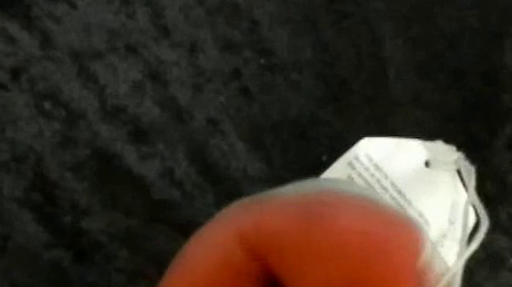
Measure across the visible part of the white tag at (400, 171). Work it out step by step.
Actual span ≈ 3.6 cm
Endpoints: (359, 142), (474, 223)
Apparent span = √((474 − 359)² + (223 − 142)²) = 141 px
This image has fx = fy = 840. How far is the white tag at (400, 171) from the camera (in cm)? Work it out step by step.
Distance from the camera = focal length × actual span ÷ apparent span = 840 × 3.6 ÷ 141 = 21.4 cm
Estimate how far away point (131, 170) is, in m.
0.20
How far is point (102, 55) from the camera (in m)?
0.19
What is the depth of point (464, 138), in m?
0.20
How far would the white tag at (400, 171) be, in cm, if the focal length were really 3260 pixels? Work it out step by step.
Distance from the camera = focal length × actual span ÷ apparent span = 3260 × 3.6 ÷ 141 = 83.2 cm
